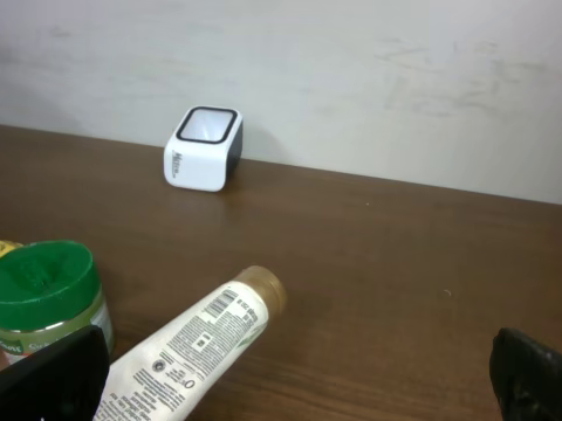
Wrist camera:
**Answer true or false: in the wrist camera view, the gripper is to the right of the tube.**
true

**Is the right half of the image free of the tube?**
yes

